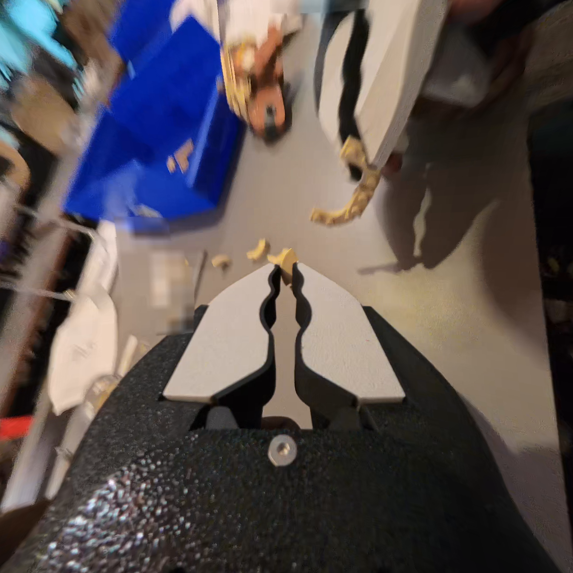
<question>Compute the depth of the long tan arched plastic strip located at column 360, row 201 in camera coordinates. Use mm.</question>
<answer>The range from the camera to the long tan arched plastic strip located at column 360, row 201 is 122 mm.</answer>
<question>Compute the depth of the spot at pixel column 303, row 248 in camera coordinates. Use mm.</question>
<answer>The range from the camera to the spot at pixel column 303, row 248 is 226 mm.</answer>
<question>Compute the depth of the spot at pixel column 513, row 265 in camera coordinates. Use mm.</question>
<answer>The range from the camera to the spot at pixel column 513, row 265 is 138 mm.</answer>
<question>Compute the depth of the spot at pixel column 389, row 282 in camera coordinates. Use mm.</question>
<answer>The range from the camera to the spot at pixel column 389, row 282 is 174 mm.</answer>
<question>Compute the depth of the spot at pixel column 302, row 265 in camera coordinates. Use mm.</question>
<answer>The range from the camera to the spot at pixel column 302, row 265 is 121 mm.</answer>
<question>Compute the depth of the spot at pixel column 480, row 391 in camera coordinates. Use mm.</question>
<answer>The range from the camera to the spot at pixel column 480, row 391 is 131 mm.</answer>
